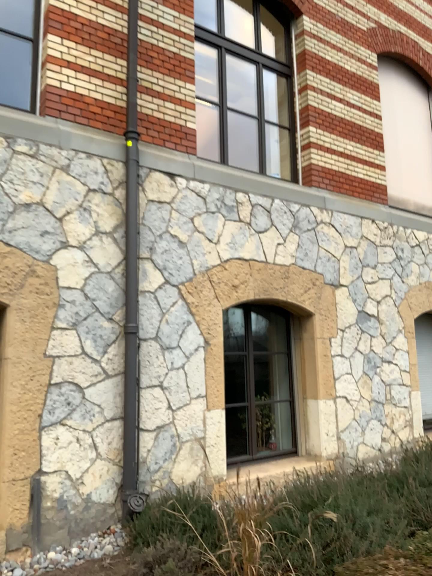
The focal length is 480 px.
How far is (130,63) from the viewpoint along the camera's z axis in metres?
4.55

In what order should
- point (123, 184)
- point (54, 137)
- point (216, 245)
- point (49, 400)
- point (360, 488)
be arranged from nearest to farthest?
point (360, 488)
point (49, 400)
point (54, 137)
point (123, 184)
point (216, 245)

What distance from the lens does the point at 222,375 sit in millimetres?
4875

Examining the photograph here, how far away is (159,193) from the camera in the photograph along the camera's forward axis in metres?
4.59

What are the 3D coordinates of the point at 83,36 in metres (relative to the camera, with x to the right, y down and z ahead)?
(-1.22, -2.27, 4.45)

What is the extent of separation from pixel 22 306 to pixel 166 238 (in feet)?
4.80

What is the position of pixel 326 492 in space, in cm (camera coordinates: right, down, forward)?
(77, 146, 332)

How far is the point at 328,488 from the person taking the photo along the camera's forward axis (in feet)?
11.1

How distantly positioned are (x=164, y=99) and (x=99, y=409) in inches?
123

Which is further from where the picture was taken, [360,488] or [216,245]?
[216,245]

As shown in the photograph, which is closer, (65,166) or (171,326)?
(65,166)

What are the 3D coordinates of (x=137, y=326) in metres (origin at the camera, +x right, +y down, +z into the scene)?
(-0.68, 0.39, 4.23)

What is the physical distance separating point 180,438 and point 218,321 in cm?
115

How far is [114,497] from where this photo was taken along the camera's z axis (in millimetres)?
3881

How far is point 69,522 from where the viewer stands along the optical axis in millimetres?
3643

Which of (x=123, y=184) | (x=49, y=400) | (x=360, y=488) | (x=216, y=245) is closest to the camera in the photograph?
(x=360, y=488)

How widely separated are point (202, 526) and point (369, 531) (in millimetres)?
1182

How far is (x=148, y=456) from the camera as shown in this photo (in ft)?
13.5

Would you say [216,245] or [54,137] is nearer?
[54,137]

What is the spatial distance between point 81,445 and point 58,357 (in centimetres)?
72

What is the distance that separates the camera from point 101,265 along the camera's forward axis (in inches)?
163

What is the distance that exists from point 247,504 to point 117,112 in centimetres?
357

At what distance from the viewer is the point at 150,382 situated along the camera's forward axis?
424 centimetres
